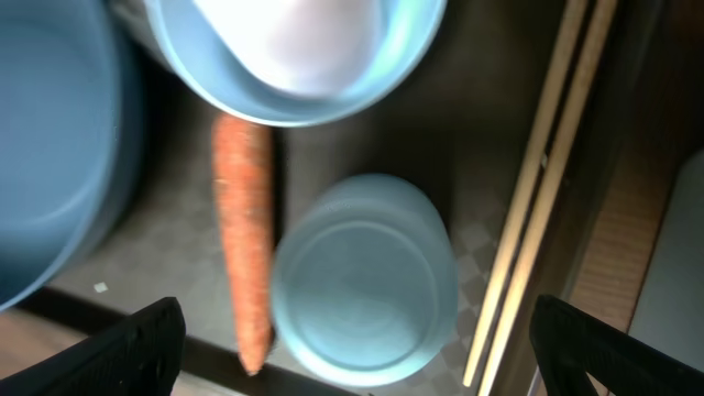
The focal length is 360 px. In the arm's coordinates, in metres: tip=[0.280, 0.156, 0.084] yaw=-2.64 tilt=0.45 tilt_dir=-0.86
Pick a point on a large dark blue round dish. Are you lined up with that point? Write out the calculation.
Large dark blue round dish: at (72, 117)
Where the gripper would land: (351, 317)
Error right in the image ≈ -0.166 m
Error up in the image ≈ 0.080 m
Image right, in the arm's axes = (cos(yaw), sin(yaw)) = (cos(-2.64), sin(-2.64)) = (-0.877, -0.481)
Image up, in the arm's axes = (-sin(yaw), cos(yaw)) = (0.481, -0.877)
Move = error right * image right + error up * image up = -0.166 * (-0.877, -0.481) + 0.080 * (0.481, -0.877) = (0.184, 0.010) m
Target = tip + move = (0.280, 0.156) + (0.184, 0.010) = (0.464, 0.166) m
Length of the move = sqrt(0.184^2 + 0.010^2) = 0.184 m
Lined up (within 0.02 m)? 0.184 >= 0.02, so no
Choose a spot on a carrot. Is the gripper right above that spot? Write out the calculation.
Carrot: at (240, 136)
Where the gripper would land: (351, 317)
Error right in the image ≈ -0.058 m
Error up in the image ≈ 0.063 m
Image right, in the arm's axes = (cos(yaw), sin(yaw)) = (cos(-2.64), sin(-2.64)) = (-0.877, -0.481)
Image up, in the arm's axes = (-sin(yaw), cos(yaw)) = (0.481, -0.877)
Move = error right * image right + error up * image up = -0.058 * (-0.877, -0.481) + 0.063 * (0.481, -0.877) = (0.081, -0.027) m
Target = tip + move = (0.280, 0.156) + (0.081, -0.027) = (0.361, 0.129) m
Length of the move = sqrt(0.081^2 + (-0.027)^2) = 0.085 m
Lined up (within 0.02 m)? 0.085 >= 0.02, so no
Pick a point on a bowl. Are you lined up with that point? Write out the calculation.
Bowl: at (201, 59)
Where the gripper would land: (351, 317)
Error right in the image ≈ -0.069 m
Error up in the image ≈ 0.094 m
Image right, in the arm's axes = (cos(yaw), sin(yaw)) = (cos(-2.64), sin(-2.64)) = (-0.877, -0.481)
Image up, in the arm's axes = (-sin(yaw), cos(yaw)) = (0.481, -0.877)
Move = error right * image right + error up * image up = -0.069 * (-0.877, -0.481) + 0.094 * (0.481, -0.877) = (0.106, -0.049) m
Target = tip + move = (0.280, 0.156) + (0.106, -0.049) = (0.386, 0.107) m
Length of the move = sqrt(0.106^2 + (-0.049)^2) = 0.117 m
Lined up (within 0.02 m)? 0.117 >= 0.02, so no
